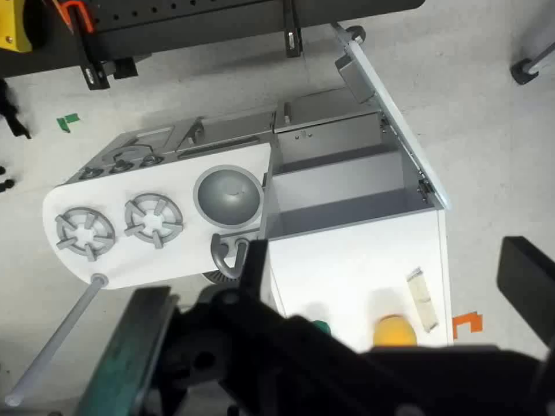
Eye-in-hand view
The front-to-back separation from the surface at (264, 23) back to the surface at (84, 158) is 0.878 m.
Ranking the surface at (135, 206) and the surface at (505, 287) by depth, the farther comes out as the surface at (135, 206).
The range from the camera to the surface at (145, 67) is 1.282 m.
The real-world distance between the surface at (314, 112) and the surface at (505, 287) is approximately 0.922 m.
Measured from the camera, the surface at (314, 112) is 1.033 m away.
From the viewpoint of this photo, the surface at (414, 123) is 1.333 m away.
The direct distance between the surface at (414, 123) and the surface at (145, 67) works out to 0.837 m.
